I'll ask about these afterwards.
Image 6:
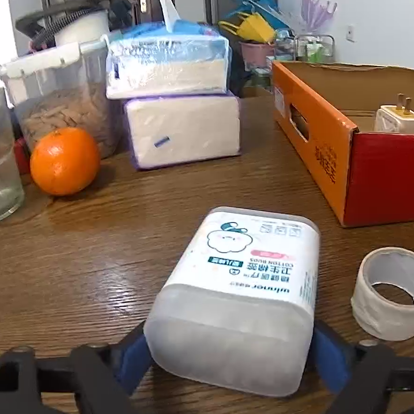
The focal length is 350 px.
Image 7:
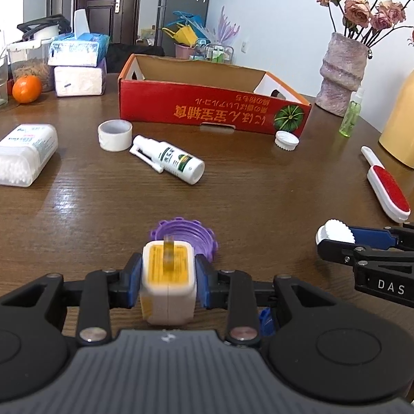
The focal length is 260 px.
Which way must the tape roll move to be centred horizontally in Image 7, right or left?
right
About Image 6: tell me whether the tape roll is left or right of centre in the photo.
right
